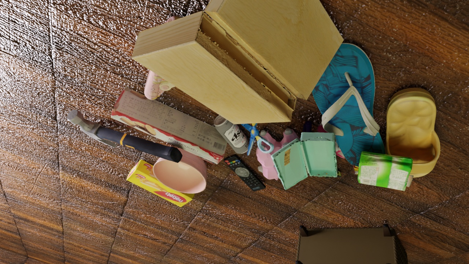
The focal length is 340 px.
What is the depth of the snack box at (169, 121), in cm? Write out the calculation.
Opposite edges: (116, 101), (225, 150)
Physical size ≈ 28.1 cm
Size in pixels = √((225 − 116)² + (150 − 101)²) = 120 px
Depth = focal length × physical size ÷ size in pixels = 340 × 28.1 ÷ 120 = 79.6 cm
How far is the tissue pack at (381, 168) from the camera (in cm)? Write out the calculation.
Opposite edges: (358, 166), (409, 174)
Physical size ≈ 10.4 cm
Size in pixels = √((409 − 358)² + (174 − 166)²) = 52 px
Depth = focal length × physical size ÷ size in pixels = 340 × 10.4 ÷ 52 = 68.0 cm
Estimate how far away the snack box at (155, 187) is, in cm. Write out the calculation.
Opposite edges: (131, 169), (192, 199)
Physical size ≈ 21.2 cm
Size in pixels = √((192 − 131)² + (199 − 169)²) = 68 px
Depth = focal length × physical size ÷ size in pixels = 340 × 21.2 ÷ 68 = 106.0 cm
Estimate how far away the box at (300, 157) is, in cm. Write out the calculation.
Opposite edges: (271, 157), (335, 142)
Physical size ≈ 14.3 cm
Size in pixels = √((335 − 271)² + (157 − 142)²) = 66 px
Depth = focal length × physical size ÷ size in pixels = 340 × 14.3 ÷ 66 = 73.7 cm
